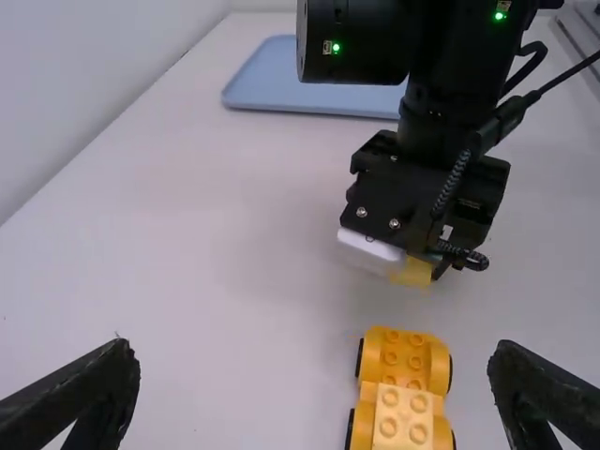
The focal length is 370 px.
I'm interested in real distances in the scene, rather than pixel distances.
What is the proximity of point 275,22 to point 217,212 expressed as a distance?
578 mm

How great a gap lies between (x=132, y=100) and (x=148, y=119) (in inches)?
3.90

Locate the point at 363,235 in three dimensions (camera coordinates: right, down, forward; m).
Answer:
(0.031, 0.004, 0.204)

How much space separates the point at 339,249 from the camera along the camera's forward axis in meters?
0.214

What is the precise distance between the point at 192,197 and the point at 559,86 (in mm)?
536

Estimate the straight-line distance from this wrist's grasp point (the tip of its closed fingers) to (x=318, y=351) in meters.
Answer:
0.185

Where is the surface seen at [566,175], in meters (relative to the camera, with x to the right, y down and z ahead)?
(0.280, -0.057, 0.393)

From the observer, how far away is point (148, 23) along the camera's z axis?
1.956 ft

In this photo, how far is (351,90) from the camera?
54.1 centimetres

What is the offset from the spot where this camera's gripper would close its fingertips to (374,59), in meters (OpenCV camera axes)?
(0.034, -0.122, 0.095)

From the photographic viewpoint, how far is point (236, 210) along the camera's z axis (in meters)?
0.380

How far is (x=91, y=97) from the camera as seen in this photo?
50.7 centimetres

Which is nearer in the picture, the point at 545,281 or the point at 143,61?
the point at 545,281

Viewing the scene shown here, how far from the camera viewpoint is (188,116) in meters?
0.519

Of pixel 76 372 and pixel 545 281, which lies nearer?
pixel 76 372

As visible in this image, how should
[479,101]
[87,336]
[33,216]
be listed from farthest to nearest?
[33,216]
[87,336]
[479,101]

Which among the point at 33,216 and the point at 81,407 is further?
the point at 33,216

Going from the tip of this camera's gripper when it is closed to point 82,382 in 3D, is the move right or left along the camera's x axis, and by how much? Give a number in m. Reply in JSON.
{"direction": "left", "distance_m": 0.046}

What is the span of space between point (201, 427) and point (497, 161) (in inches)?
10.57

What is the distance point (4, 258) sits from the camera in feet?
1.147

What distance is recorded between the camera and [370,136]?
0.461 metres

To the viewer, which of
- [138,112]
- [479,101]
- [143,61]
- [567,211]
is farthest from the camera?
[143,61]

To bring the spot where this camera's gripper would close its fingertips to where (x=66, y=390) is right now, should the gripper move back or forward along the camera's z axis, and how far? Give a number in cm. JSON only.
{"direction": "back", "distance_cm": 2.6}

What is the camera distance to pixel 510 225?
0.347 m

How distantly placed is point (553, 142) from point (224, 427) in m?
0.462

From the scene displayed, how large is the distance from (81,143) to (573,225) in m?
0.597

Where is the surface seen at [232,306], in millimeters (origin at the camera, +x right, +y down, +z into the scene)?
(-62, 64, 301)
